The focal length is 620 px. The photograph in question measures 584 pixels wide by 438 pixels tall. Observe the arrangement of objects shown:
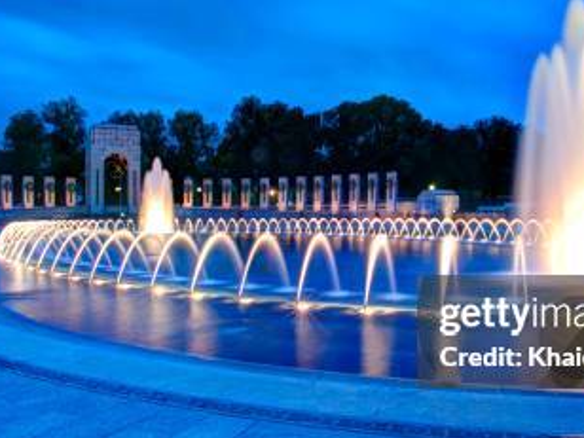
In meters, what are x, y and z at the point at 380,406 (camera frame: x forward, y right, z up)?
(5.68, 0.81, -1.71)

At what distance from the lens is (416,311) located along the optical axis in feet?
37.3

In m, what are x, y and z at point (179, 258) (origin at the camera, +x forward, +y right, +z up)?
(22.45, -4.02, -1.41)

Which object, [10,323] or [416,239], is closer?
[10,323]

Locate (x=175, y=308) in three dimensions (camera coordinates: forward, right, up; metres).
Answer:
(12.13, -2.24, -1.71)

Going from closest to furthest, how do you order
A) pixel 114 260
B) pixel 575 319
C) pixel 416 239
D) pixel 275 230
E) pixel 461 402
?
pixel 461 402 → pixel 575 319 → pixel 114 260 → pixel 416 239 → pixel 275 230

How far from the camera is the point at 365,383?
6525 millimetres

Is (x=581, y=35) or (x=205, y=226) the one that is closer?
(x=581, y=35)

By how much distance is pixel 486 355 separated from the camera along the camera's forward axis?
27.2ft

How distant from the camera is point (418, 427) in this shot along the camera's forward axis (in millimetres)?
5151

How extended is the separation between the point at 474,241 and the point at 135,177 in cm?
4941

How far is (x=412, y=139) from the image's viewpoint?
7896cm

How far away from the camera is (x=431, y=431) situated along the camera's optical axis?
507 centimetres

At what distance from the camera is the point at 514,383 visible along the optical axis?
686 centimetres

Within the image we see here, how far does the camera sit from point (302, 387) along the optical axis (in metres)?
6.32

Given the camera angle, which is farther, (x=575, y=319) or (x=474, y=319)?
(x=474, y=319)

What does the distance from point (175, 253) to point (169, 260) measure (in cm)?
385

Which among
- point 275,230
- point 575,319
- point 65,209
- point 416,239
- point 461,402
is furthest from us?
point 65,209

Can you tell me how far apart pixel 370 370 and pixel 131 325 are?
186 inches

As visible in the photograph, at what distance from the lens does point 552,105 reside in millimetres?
17731

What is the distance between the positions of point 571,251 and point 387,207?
39439mm

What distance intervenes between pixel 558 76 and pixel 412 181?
53.0 meters

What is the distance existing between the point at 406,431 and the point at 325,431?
668mm
